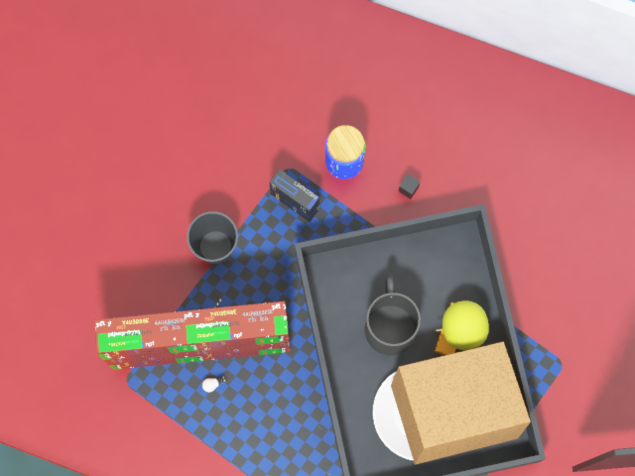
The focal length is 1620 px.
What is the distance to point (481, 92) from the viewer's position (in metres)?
2.611

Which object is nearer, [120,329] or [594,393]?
[120,329]

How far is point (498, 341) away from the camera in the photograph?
8.288 ft

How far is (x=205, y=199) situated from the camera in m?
2.576

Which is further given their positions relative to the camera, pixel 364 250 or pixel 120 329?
pixel 364 250

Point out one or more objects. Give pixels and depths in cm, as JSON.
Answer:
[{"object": "block", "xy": [409, 186], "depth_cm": 254.2}, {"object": "jar", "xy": [344, 152], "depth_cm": 247.3}]

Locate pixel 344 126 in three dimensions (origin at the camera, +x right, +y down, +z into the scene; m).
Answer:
(0.042, -0.171, 2.482)

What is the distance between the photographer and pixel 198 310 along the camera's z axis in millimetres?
2342

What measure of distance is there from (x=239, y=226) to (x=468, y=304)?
1.278ft

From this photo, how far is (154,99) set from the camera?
261.0cm

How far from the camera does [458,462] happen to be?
2488mm

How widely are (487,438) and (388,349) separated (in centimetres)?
20.2

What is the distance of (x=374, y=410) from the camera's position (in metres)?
2.481

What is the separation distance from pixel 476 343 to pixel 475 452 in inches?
6.91

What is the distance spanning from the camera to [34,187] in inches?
101.60

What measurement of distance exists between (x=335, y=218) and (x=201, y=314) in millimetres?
333

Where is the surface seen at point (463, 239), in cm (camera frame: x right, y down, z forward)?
(23.2, 0.2, 255.9)
